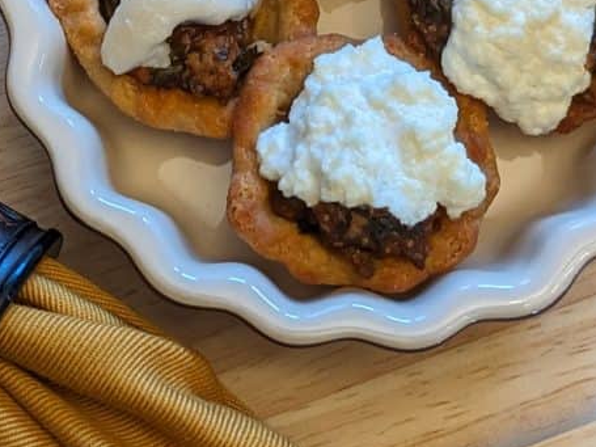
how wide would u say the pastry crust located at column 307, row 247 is around 4.9 cm
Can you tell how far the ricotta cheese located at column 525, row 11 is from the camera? around 34.2 cm
